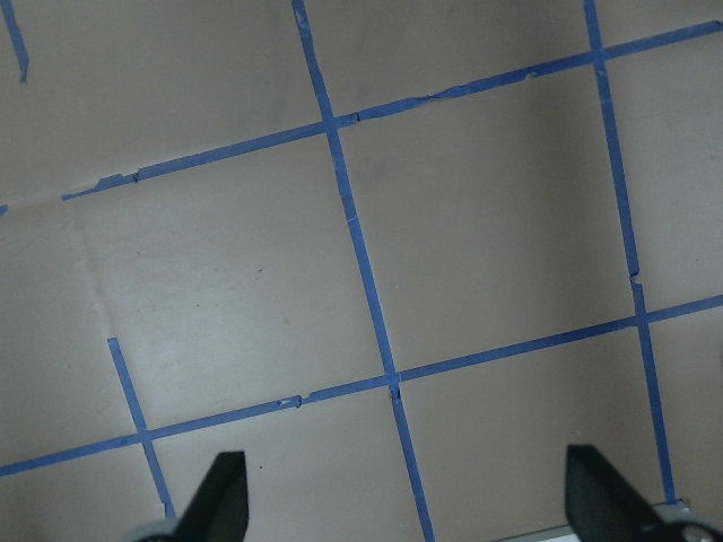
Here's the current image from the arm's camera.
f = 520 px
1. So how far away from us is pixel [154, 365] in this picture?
0.497 m
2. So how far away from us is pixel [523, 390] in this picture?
0.500 m
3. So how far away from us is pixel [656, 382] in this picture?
0.500 m
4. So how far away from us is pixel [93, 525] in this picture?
0.528 m
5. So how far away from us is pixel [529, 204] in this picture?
0.468 m
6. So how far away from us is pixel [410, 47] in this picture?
0.444 m
